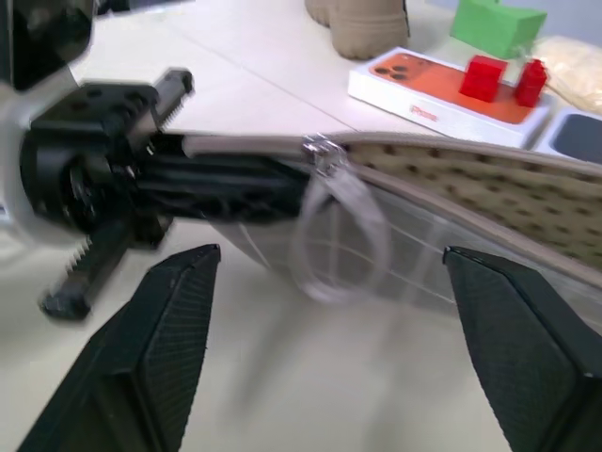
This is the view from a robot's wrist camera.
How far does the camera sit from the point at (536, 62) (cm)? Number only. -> 33.4
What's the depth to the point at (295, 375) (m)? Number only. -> 0.184
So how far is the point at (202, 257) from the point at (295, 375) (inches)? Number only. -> 4.7
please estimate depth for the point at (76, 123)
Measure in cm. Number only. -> 11.7
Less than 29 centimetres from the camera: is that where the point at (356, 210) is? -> Yes.
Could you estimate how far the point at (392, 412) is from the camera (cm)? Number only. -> 17.0
